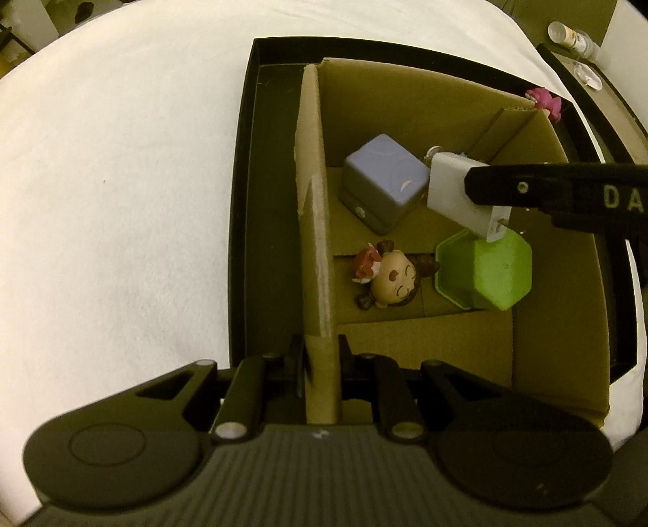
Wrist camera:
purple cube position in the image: 383,182
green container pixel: 484,271
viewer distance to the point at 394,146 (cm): 15.4
